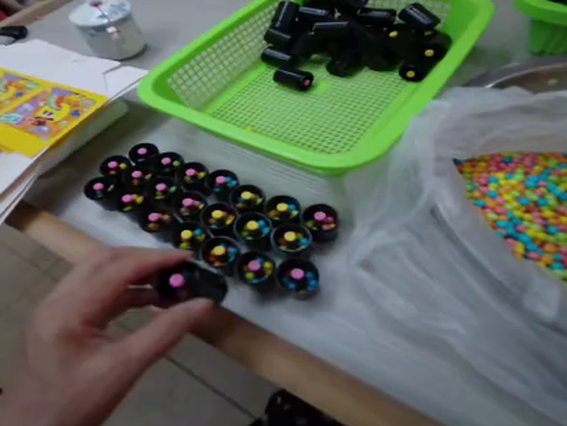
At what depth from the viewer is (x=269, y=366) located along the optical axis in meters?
0.321

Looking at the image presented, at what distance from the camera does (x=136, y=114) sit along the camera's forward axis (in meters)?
0.492

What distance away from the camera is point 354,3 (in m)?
0.447

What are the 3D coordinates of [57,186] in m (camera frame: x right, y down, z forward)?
(-0.239, -0.034, 0.435)

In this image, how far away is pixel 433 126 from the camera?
30.8 centimetres

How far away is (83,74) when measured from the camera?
0.427 metres

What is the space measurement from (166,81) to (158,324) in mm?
304

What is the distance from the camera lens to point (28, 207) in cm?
40.6

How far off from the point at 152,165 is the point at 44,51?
295 mm

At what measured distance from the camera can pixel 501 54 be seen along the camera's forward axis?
481 mm

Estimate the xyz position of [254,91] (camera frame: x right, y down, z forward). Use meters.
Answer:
(-0.033, -0.188, 0.474)

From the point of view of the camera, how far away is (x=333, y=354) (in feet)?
1.161

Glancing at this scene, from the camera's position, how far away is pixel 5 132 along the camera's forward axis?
385 mm

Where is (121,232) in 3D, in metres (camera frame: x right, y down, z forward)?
(-0.153, 0.023, 0.408)

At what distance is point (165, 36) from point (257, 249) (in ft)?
1.489

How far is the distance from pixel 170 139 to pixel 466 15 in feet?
1.199
